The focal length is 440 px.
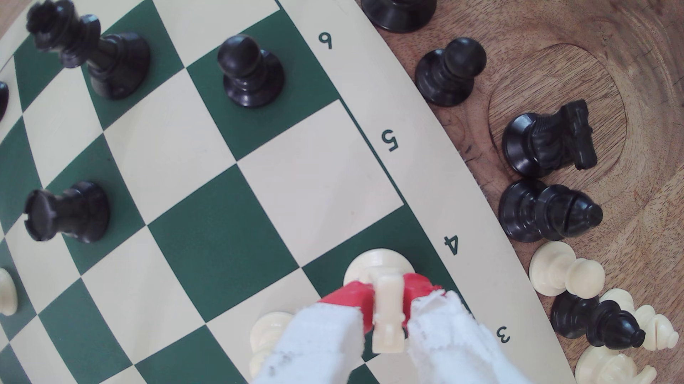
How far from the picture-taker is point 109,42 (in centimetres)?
10.3

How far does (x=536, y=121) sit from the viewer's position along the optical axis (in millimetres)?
118

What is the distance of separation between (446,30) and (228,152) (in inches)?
3.12

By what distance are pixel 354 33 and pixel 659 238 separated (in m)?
0.143

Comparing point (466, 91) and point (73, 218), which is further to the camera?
point (466, 91)

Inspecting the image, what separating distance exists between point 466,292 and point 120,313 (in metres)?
0.116

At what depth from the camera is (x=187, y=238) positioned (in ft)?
0.413

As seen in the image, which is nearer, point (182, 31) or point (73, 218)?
point (73, 218)

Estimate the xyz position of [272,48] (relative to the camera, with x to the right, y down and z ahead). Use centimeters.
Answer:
(-2.7, -4.7, 12.7)

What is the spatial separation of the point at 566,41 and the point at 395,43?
0.215 ft

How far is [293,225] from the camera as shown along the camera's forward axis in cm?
12.8

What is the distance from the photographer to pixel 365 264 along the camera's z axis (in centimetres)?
12.4

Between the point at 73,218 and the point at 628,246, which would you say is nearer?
the point at 73,218

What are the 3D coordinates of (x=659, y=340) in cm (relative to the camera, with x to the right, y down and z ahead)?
(9.6, 4.5, 9.9)

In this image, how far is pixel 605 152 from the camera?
0.136 m

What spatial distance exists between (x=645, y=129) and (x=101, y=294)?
0.214 metres

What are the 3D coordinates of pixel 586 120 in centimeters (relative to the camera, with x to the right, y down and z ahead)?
(5.8, -2.1, 9.8)

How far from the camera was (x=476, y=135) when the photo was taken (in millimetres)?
133

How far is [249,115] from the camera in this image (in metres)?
0.127

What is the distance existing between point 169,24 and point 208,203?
2.51 inches

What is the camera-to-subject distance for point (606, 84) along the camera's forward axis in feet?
0.446
